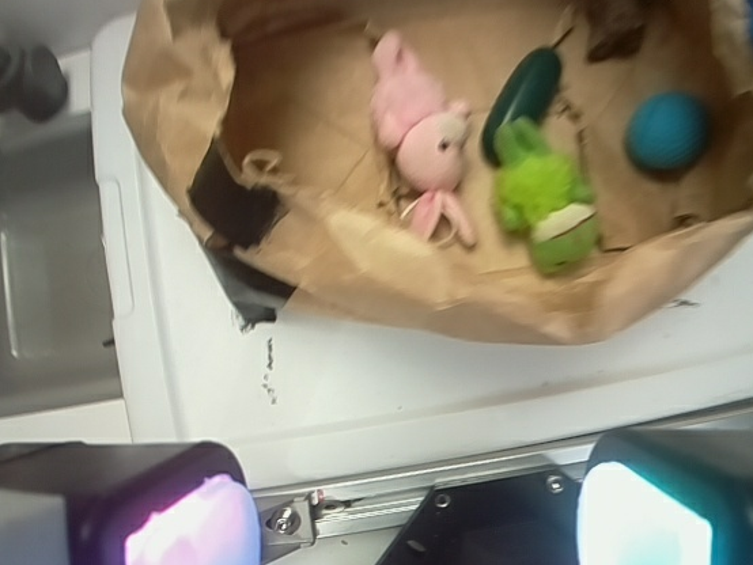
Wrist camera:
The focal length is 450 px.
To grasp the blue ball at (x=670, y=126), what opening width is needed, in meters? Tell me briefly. The real width of the blue ball at (x=670, y=126) is roughly 0.041m.
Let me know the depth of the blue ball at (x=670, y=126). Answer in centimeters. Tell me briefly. Measured from the camera, the blue ball at (x=670, y=126) is 22.1cm away.
